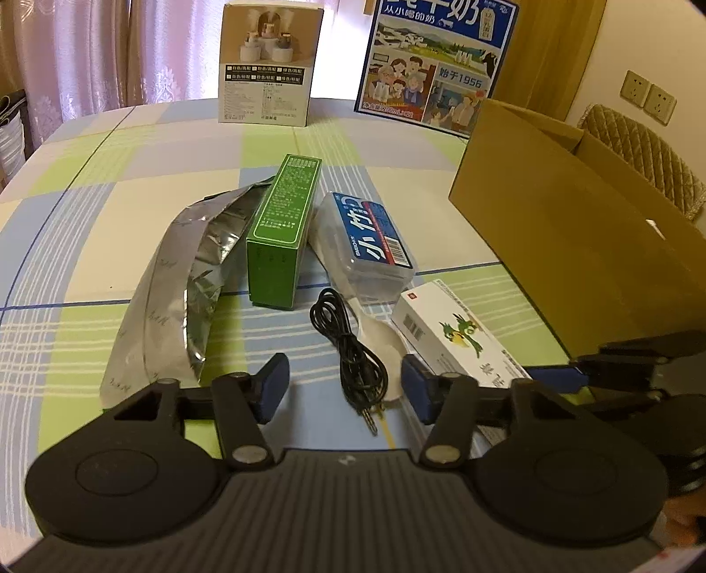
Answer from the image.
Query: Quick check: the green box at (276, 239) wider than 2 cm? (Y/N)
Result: Y
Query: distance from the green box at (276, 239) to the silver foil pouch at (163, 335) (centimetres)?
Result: 8.3 cm
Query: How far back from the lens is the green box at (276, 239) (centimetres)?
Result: 18.5 cm
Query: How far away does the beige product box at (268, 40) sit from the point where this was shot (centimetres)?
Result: 33.6 cm
